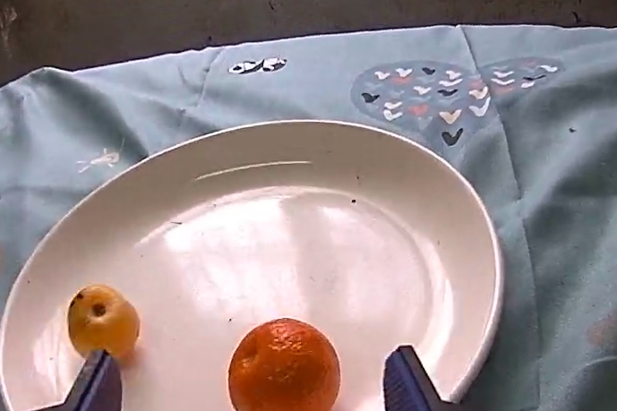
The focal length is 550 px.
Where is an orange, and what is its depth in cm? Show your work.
Location: (284, 376)
Edge pixels: (230, 359), (338, 395)
Size in pixels = √((338 - 230)² + (395 - 359)²) = 114 px
Physical size ≈ 4.5 cm
Distance from the camera = focal length × physical size / size in pixels = 550 × 4.5 / 114 = 21.7 cm
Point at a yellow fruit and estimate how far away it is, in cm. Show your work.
Location: (103, 321)
Edge pixels: (66, 316), (140, 326)
Size in pixels = √((140 - 66)² + (326 - 316)²) = 75 px
Physical size ≈ 3.8 cm
Distance from the camera = focal length × physical size / size in pixels = 550 × 3.8 / 75 = 27.9 cm
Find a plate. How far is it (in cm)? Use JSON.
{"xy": [452, 209], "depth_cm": 27.2}
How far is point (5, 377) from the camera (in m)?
0.24
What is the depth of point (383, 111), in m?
0.39
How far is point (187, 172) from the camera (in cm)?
36.5
